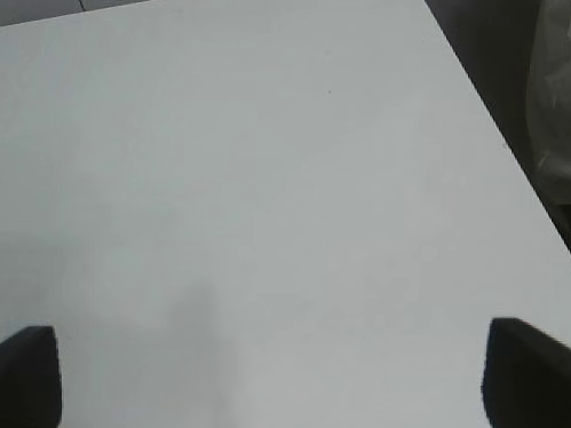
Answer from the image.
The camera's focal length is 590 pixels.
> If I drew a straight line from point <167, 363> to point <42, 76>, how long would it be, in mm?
343 millimeters
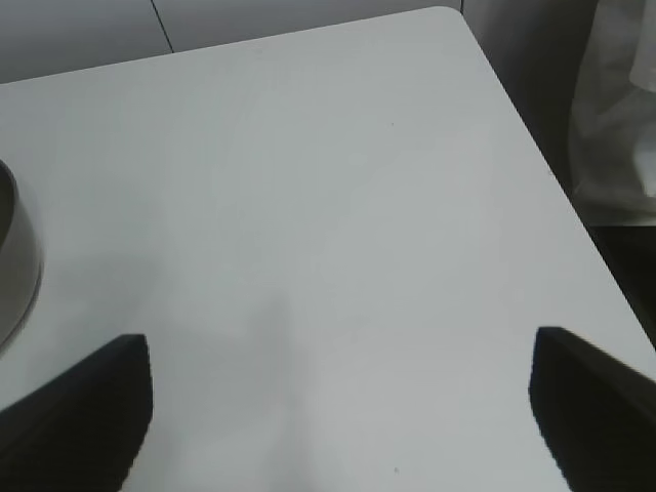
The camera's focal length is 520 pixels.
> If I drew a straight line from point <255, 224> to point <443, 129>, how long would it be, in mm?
208 millimeters
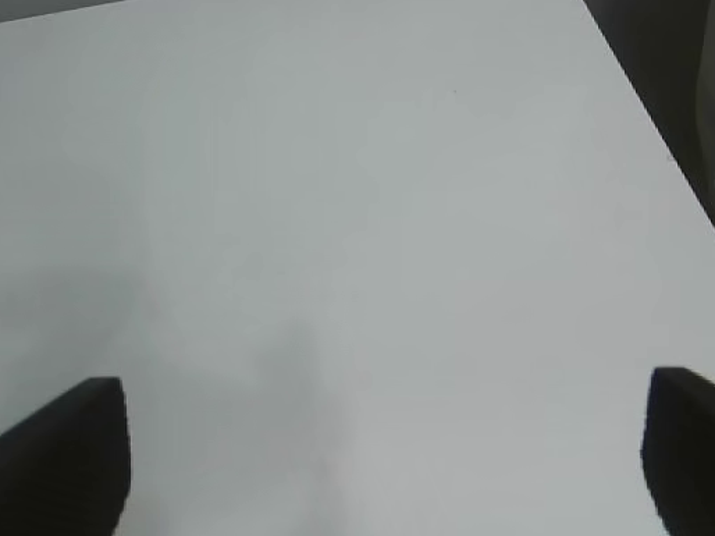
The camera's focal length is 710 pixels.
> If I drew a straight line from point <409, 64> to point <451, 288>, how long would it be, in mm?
217 millimeters
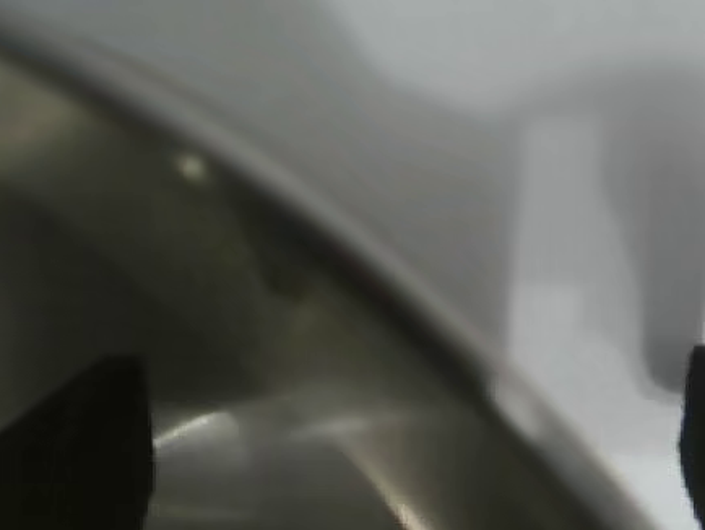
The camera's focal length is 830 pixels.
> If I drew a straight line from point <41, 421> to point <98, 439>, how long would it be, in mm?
8 millimeters
